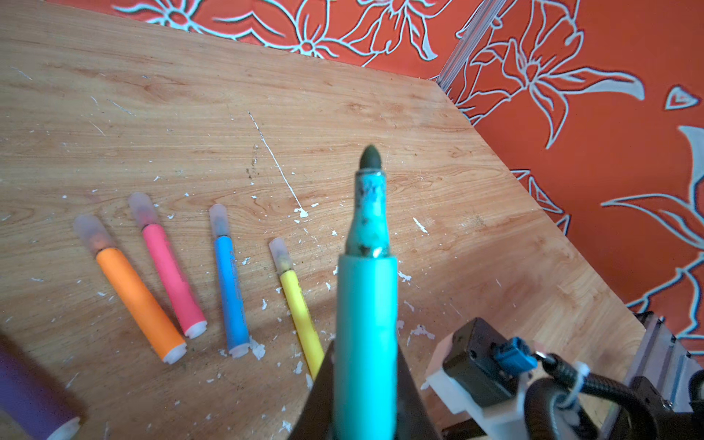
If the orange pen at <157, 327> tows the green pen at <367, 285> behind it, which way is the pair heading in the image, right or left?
left
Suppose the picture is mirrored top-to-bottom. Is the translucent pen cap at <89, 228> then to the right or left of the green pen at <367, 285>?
left
